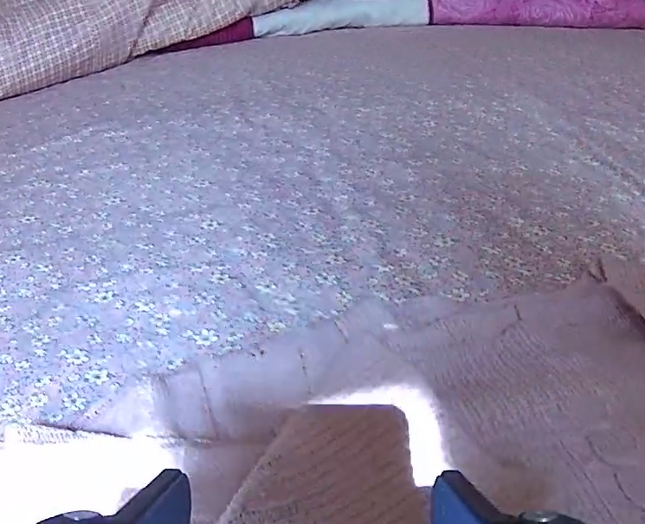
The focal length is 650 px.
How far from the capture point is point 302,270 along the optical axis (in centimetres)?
39.7

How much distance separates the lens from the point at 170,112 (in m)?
0.678

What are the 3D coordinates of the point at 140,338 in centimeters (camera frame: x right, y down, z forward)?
(-10.1, 4.1, 35.0)

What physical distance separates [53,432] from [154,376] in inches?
2.30

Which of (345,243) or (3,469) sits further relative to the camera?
(345,243)

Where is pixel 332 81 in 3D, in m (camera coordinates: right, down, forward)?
(0.012, -0.209, 0.733)

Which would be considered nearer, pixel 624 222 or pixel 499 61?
pixel 624 222

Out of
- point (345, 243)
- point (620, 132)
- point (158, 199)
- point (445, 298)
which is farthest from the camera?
point (620, 132)

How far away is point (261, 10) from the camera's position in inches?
38.88

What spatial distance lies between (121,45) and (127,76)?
0.313 feet

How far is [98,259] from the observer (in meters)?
0.425

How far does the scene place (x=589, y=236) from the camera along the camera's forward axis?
419mm

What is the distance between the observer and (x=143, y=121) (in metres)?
0.659

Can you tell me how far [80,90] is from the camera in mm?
789

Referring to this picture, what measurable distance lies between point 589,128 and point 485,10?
53.3cm

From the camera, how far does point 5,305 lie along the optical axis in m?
0.389

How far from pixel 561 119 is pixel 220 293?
40.2 centimetres

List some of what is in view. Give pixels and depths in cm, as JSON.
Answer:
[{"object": "bed", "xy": [221, 222], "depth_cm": 45.7}, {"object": "pink sweater", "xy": [525, 396], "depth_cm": 28.5}]
